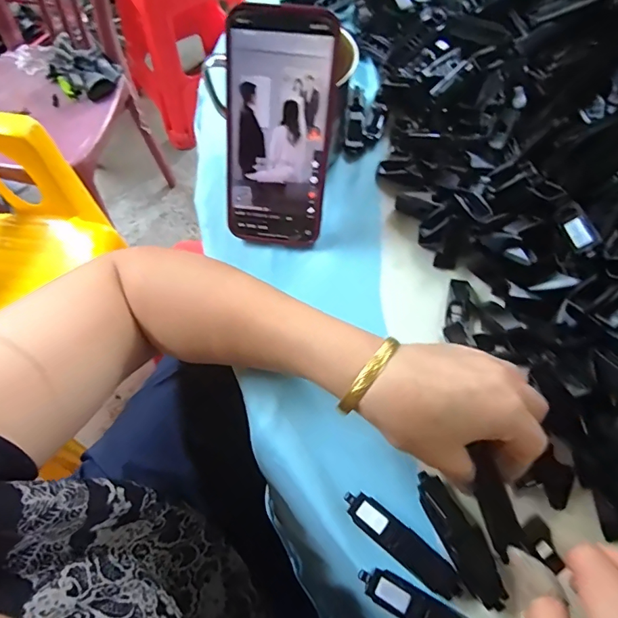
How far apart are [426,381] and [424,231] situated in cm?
16.6

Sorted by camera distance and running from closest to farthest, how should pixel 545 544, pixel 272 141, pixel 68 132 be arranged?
pixel 545 544
pixel 272 141
pixel 68 132

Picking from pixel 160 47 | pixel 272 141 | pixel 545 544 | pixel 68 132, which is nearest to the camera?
pixel 545 544

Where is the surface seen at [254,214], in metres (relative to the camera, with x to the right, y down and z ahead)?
(-0.044, -0.076, 0.355)

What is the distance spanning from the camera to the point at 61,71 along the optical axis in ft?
3.332

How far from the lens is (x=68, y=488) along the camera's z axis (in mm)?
221

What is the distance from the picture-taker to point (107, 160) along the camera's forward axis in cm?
153.4

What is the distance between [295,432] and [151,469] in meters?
0.179

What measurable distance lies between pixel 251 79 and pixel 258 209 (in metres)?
0.092

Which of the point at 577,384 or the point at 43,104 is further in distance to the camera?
the point at 43,104

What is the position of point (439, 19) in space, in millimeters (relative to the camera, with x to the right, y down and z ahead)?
(124, -273, 423)

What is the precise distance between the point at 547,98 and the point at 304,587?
0.510 m

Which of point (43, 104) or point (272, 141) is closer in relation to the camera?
point (272, 141)

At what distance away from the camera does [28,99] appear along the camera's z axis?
1042 mm

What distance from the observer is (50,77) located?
1046mm

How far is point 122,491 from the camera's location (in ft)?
0.865

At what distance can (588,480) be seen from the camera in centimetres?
28.8

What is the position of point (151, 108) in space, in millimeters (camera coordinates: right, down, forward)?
(-582, -739, 1621)

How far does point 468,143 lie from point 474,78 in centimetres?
6.0

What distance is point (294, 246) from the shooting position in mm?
363

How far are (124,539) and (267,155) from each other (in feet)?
0.950

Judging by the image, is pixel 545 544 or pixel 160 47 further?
pixel 160 47

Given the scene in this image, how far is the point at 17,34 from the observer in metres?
1.109
